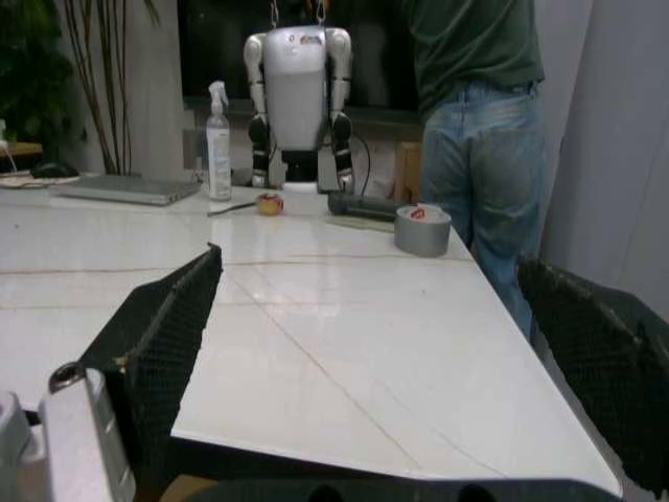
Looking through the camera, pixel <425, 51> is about 1.099 m away.
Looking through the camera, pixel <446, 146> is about 1.069 m away.
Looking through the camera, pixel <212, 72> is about 2.469 m away.
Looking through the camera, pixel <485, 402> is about 0.315 m away.
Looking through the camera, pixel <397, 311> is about 0.453 m away.
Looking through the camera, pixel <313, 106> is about 1.060 m away.
